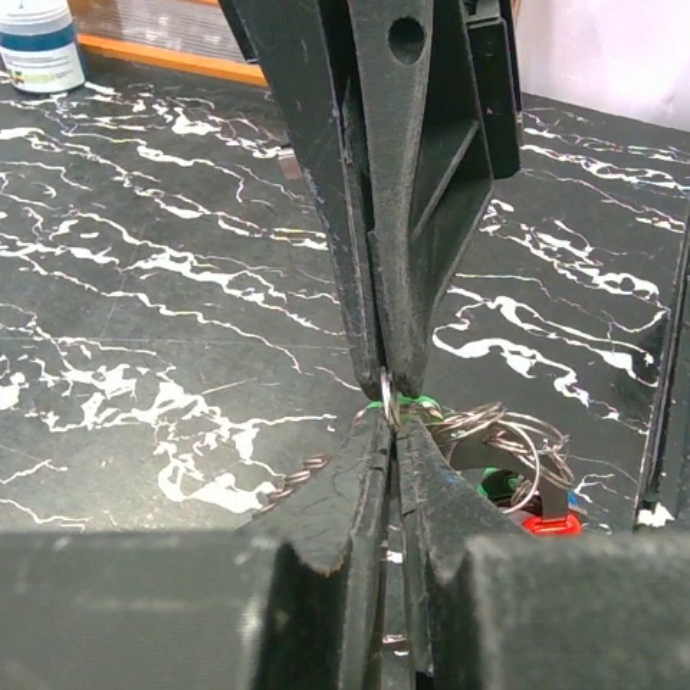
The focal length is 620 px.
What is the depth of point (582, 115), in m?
0.615
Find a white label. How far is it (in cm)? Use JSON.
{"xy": [43, 71], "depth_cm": 54.1}
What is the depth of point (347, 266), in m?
0.145
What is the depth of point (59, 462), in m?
0.295
